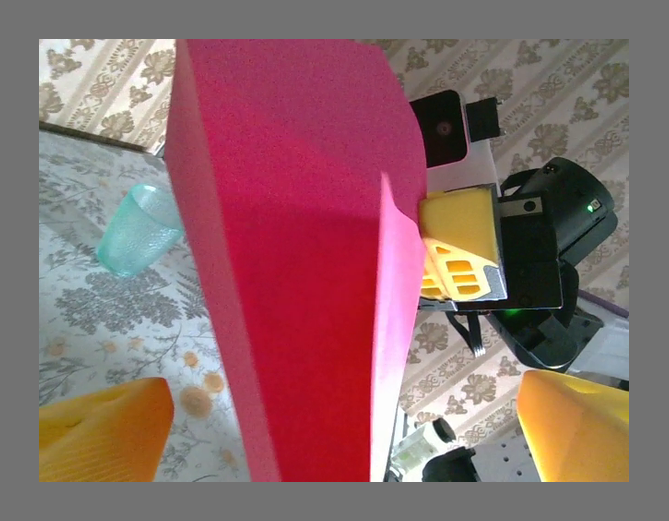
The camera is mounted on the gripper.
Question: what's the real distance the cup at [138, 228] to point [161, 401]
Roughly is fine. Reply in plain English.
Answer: They're about 367 millimetres apart.

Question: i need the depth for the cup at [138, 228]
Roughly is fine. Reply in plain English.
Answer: It's roughly 402 millimetres from the lens.

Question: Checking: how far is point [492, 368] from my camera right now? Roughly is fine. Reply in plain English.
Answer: Roughly 715 millimetres from the viewpoint.

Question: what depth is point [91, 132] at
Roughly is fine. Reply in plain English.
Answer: I'd say 624 millimetres.

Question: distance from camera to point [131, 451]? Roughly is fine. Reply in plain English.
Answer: About 78 millimetres.

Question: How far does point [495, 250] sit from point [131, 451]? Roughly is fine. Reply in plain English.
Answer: Somewhere around 128 millimetres.

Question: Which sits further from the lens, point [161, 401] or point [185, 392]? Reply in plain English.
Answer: Point [185, 392] is the farther one.

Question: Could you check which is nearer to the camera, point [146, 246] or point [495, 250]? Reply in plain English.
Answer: That would be point [495, 250].

